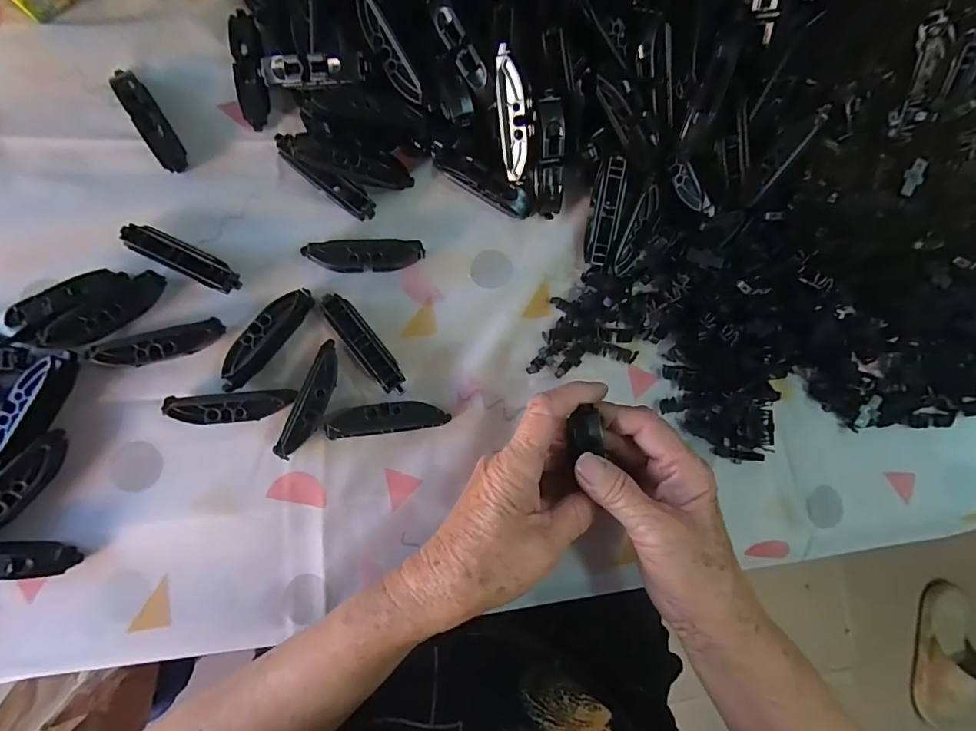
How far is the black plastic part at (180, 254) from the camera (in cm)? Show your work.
Edges: (121, 228), (240, 285)
True size ≈ 8.8 cm
Size in pixels = √((240 − 121)² + (285 − 228)²) = 132 px
Focal length ≈ 460 px
Distance = focal length × true size / size in pixels = 460 × 8.8 / 132 = 30.7 cm
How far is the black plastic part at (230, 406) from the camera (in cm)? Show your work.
Edges: (161, 412), (293, 402)
True size ≈ 8.7 cm
Size in pixels = √((293 − 161)² + (412 − 402)²) = 132 px
Distance = focal length × true size / size in pixels = 460 × 8.7 / 132 = 30.3 cm
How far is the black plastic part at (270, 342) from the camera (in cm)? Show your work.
Edges: (308, 290), (223, 388)
True size ≈ 8.7 cm
Size in pixels = √((308 − 223)² + (388 − 290)²) = 130 px
Distance = focal length × true size / size in pixels = 460 × 8.7 / 130 = 30.8 cm
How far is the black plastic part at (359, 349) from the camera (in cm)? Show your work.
Edges: (325, 295), (401, 392)
True size ≈ 8.5 cm
Size in pixels = √((401 − 325)² + (392 − 295)²) = 123 px
Distance = focal length × true size / size in pixels = 460 × 8.5 / 123 = 31.8 cm
